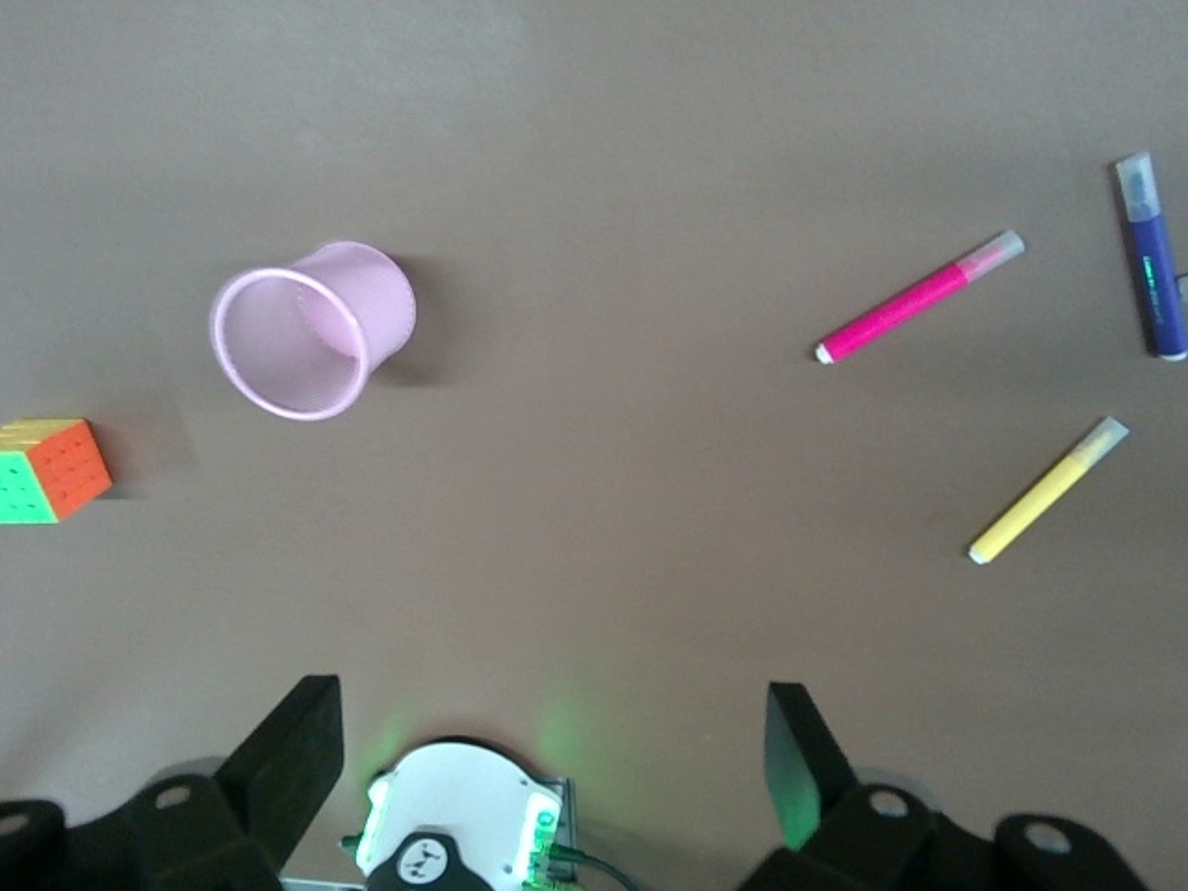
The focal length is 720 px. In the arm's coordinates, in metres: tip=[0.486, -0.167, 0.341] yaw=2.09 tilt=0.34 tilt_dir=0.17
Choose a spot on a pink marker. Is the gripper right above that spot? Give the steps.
Pink marker: pixel (1005, 249)
Spot straight below the gripper: (644, 341)
Gap right in the image ~ 0.218 m
Gap up in the image ~ 0.062 m
Image right, in the arm's axes = (cos(yaw), sin(yaw)) = (cos(2.09), sin(2.09)) = (-0.496, 0.868)
Image up, in the arm's axes = (-sin(yaw), cos(yaw)) = (-0.868, -0.496)
Move = gap right * image right + gap up * image up = 0.218 * (-0.496, 0.868) + 0.062 * (-0.868, -0.496) = (-0.162, 0.158) m
Goal = tip + move = (0.486, -0.167) + (-0.162, 0.158) = (0.324, -0.009) m
Length of the move = sqrt((-0.162)**2 + 0.158**2) = 0.226 m
Lined up (within 0.02 m)? 0.226 >= 0.02, so no
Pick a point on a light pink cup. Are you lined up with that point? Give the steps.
Light pink cup: pixel (303, 329)
Spot straight below the gripper: (644, 341)
Gap right in the image ~ -0.231 m
Gap up in the image ~ 0.011 m
Image right, in the arm's axes = (cos(yaw), sin(yaw)) = (cos(2.09), sin(2.09)) = (-0.496, 0.868)
Image up, in the arm's axes = (-sin(yaw), cos(yaw)) = (-0.868, -0.496)
Move = gap right * image right + gap up * image up = -0.231 * (-0.496, 0.868) + 0.011 * (-0.868, -0.496) = (0.105, -0.206) m
Goal = tip + move = (0.486, -0.167) + (0.105, -0.206) = (0.591, -0.373) m
Length of the move = sqrt(0.105**2 + (-0.206)**2) = 0.231 m
Lined up (within 0.02 m)? 0.231 >= 0.02, so no
